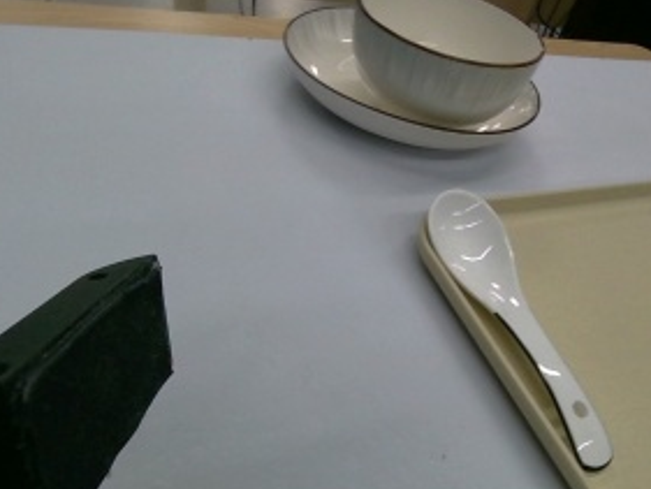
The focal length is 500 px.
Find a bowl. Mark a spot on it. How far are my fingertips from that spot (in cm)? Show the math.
Where the fingertips would meet: at (409, 293), depth ≈ 11.2 cm
Bowl: at (464, 38), depth ≈ 34.0 cm
Forward = object depth - fingertip depth = 34.0 - 11.2 = 22.8 cm
Right of the fingertips ≈ 5.9 cm
Down from the fingertips ≈ -16.0 cm
Straight-line distance = √(forward² + right² + down²) = √(22.8² + 5.9² + (-16.0)²) = 28.5 cm
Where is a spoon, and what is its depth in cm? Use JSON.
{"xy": [466, 235], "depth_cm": 24.1}
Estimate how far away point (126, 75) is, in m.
0.314
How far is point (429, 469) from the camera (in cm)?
17.4
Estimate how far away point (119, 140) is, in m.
0.267
